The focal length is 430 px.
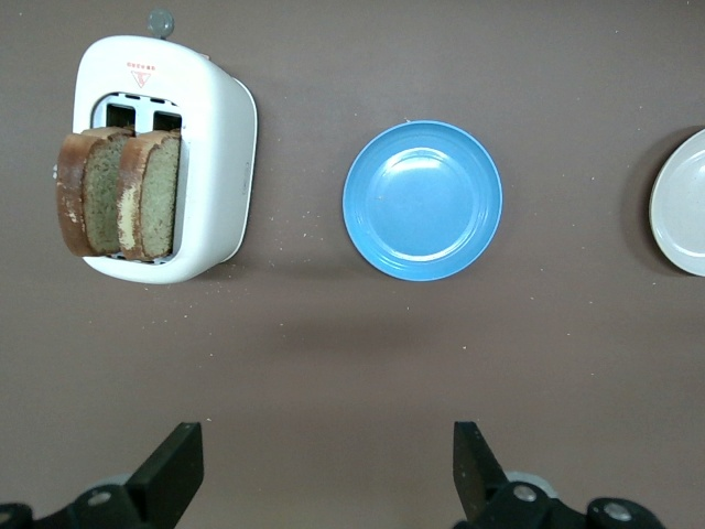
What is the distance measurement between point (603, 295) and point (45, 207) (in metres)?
0.753

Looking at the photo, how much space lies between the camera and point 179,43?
1.673 feet

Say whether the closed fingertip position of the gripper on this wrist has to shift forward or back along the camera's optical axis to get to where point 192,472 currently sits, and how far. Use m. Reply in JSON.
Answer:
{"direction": "back", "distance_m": 0.022}

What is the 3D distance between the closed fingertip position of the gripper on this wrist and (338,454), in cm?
51.3

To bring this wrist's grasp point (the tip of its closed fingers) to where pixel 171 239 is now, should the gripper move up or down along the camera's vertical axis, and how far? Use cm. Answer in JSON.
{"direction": "up", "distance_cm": 9.1}

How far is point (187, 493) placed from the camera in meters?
0.137

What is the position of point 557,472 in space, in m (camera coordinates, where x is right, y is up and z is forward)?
(0.306, -0.308, 0.642)

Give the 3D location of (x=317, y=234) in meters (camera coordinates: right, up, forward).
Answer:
(-0.051, 0.046, 0.562)

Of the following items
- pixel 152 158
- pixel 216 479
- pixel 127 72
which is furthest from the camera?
pixel 216 479

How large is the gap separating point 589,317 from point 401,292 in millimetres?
268

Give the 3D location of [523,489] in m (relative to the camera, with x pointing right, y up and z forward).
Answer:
(0.041, -0.054, 0.104)

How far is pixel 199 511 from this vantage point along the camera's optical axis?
64.8cm

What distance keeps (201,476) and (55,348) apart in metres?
0.572

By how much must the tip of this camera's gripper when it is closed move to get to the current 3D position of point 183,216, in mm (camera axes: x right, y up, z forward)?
(-149, 111, 229)

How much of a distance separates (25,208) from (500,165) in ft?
2.021

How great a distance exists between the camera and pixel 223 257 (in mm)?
497

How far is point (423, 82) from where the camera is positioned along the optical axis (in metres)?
0.524

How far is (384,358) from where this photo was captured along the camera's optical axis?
600 millimetres

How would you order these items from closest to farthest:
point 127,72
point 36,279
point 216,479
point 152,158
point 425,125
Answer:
point 152,158
point 127,72
point 425,125
point 36,279
point 216,479

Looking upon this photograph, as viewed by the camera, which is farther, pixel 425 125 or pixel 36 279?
pixel 36 279

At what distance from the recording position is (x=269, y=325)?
58.7cm

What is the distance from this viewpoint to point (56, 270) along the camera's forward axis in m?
0.566

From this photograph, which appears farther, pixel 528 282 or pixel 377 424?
pixel 377 424

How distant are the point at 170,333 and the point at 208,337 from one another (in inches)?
2.10

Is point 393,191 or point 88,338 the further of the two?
point 88,338

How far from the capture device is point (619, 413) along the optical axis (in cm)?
62.4

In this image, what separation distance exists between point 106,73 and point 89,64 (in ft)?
0.053
